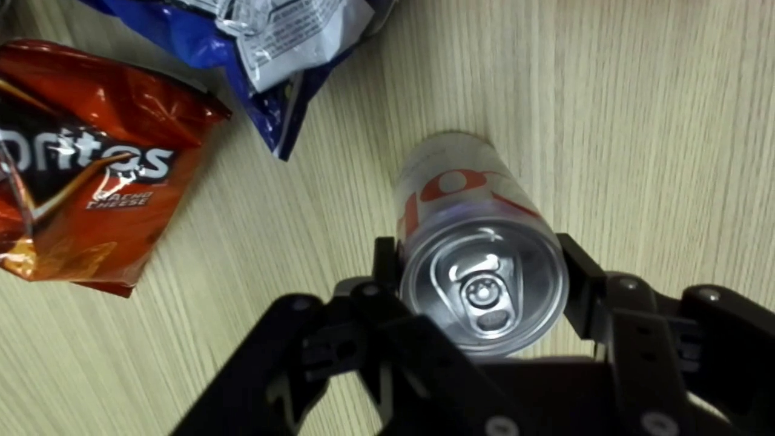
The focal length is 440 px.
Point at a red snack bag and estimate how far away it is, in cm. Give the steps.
Pixel: (106, 125)
Endpoints: (58, 279), (120, 63)
Size in the image = √((120 − 58)² + (279 − 63)²) = 225 px
Actual size ≈ 10.0 cm
Distance = focal length × actual size ÷ size in the image = 440 × 10.0 ÷ 225 = 19.6 cm
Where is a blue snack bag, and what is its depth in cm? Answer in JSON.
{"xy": [278, 41], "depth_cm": 15.0}
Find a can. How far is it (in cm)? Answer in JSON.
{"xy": [480, 252], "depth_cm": 14.4}
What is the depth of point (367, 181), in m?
0.239
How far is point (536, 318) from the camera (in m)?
0.149
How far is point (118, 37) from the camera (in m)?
0.212
